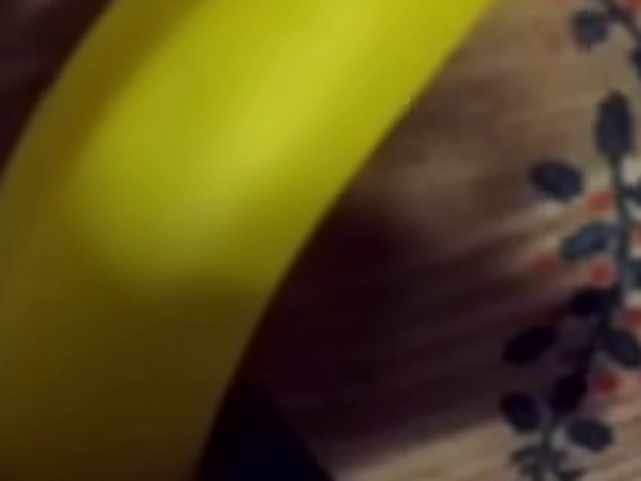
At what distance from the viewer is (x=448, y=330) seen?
5.68 inches

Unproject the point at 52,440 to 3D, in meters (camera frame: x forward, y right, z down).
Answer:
(0.100, -0.025, 0.019)

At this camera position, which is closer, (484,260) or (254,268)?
(254,268)

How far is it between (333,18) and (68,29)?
46 millimetres

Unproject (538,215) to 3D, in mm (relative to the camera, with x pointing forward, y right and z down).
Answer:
(139, 28, -3)

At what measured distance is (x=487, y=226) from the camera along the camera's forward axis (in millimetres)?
139

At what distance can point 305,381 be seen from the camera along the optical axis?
144mm

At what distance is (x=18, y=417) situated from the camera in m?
0.099

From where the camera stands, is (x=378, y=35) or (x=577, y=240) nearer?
(x=378, y=35)

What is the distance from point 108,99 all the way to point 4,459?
0.120ft

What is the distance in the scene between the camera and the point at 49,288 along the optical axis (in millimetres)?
95

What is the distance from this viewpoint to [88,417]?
0.326 ft

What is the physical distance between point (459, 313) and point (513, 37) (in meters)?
0.037

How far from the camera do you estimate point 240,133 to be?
0.092 m

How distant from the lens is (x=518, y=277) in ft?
0.467

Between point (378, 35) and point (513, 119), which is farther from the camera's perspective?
point (513, 119)

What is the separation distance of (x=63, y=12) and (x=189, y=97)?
4.0 centimetres

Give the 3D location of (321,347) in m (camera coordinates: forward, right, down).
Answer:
(0.143, 0.000, 0.014)

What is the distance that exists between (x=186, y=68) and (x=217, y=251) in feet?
0.053

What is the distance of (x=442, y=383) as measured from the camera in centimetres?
14.7

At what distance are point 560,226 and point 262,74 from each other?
0.062 metres
